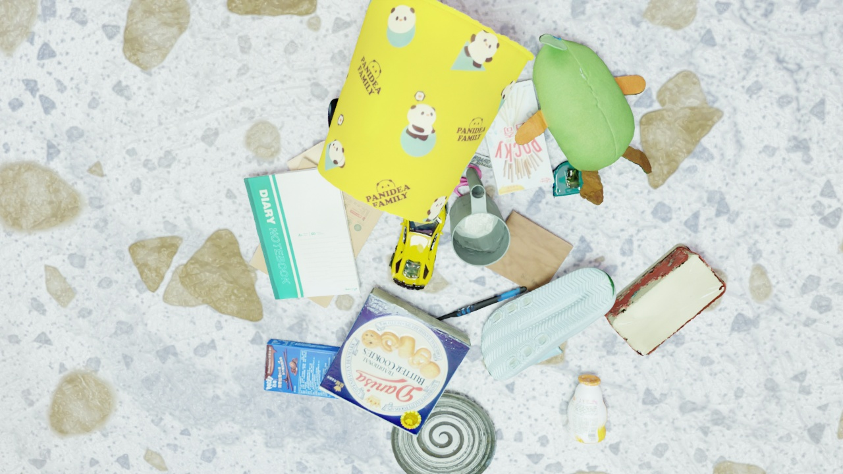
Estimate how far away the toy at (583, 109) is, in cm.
86.5
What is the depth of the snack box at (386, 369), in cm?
96.8
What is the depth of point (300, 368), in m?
0.999
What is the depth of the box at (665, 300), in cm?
92.5
